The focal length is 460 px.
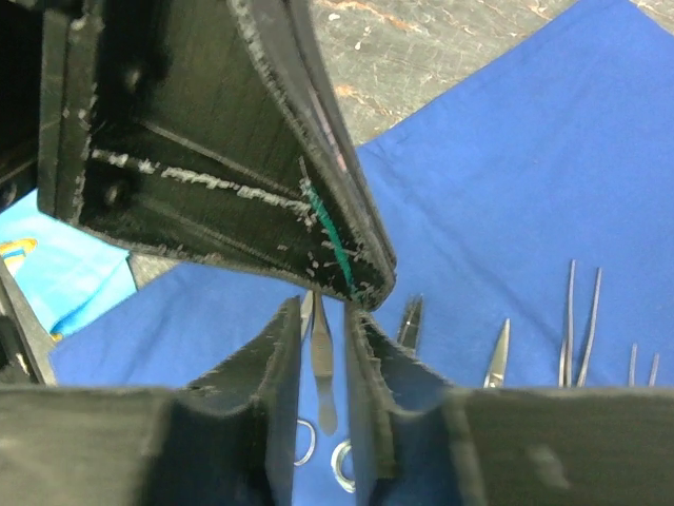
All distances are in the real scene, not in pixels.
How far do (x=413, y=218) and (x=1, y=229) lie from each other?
337mm

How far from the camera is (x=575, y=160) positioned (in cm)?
37.5

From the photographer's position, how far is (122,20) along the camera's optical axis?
0.08 metres

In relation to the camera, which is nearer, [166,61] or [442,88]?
[166,61]

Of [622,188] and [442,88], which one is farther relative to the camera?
[442,88]

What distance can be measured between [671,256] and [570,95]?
159 mm

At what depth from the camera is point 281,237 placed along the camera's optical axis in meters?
0.12

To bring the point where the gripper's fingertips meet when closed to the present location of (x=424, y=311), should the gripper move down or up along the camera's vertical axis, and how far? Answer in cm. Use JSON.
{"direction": "down", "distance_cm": 2.5}

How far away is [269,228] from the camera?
114mm

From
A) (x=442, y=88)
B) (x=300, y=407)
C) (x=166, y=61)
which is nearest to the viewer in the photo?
(x=166, y=61)

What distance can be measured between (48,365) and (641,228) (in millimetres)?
458

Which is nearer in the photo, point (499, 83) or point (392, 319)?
point (392, 319)

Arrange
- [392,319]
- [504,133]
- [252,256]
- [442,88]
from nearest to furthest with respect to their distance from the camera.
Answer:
[252,256], [392,319], [504,133], [442,88]

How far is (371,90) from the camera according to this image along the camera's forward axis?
1.376 feet

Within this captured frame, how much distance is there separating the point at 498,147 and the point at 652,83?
0.15 metres

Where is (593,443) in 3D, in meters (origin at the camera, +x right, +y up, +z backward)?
(0.018, -0.013, -0.032)

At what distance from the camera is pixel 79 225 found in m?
0.10

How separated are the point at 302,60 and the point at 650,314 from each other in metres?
0.34

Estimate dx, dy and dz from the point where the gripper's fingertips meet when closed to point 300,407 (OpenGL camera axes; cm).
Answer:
(-2.0, -8.8, -16.0)

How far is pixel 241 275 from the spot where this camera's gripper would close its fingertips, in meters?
0.21

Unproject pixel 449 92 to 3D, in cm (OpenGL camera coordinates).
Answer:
(10.0, 14.3, -40.7)

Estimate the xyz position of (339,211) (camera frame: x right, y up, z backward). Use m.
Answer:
(0.001, 0.010, -0.107)

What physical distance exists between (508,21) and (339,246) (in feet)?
1.42

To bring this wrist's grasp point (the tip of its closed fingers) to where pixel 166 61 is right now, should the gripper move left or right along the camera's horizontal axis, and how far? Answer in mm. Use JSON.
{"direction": "left", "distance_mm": 30}

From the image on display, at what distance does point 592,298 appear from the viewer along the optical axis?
331mm

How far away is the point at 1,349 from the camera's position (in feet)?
1.09

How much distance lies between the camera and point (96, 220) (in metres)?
0.10
